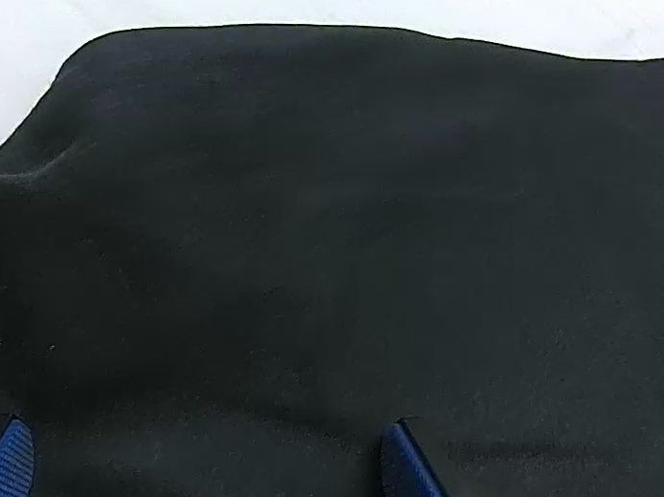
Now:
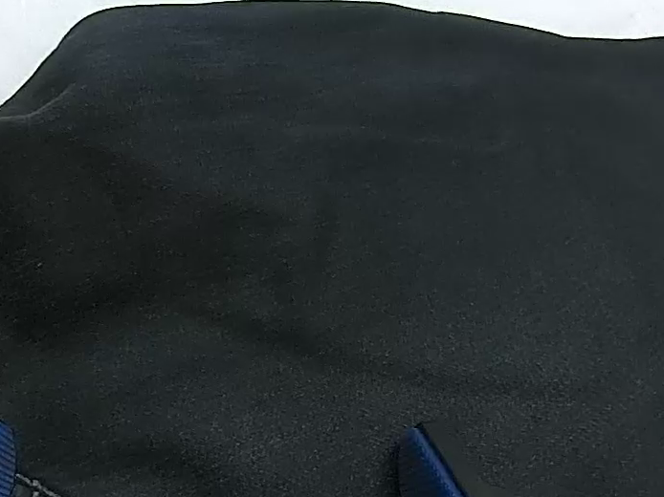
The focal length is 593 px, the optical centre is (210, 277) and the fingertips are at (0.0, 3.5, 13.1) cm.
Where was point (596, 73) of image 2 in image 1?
[610, 100]
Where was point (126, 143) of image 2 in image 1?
[142, 216]
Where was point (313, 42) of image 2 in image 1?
[332, 68]
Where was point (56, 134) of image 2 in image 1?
[65, 203]
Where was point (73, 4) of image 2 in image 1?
[65, 24]
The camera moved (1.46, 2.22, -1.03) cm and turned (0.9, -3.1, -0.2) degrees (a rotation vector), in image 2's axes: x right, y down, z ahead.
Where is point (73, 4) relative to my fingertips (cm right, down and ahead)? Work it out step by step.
Same point in image 1: (65, 24)
Lens distortion: too large to triangulate
Estimated depth ≈ 26.3 cm
Right of the camera ≈ -6.7 cm
Down from the camera ≈ -13.4 cm
Offset = (right, down, depth) - fingertips = (-6.7, -13.4, 26.3) - (0.0, 3.5, 13.1) = (-6.7, -16.9, 13.2) cm
Between the fingers? no
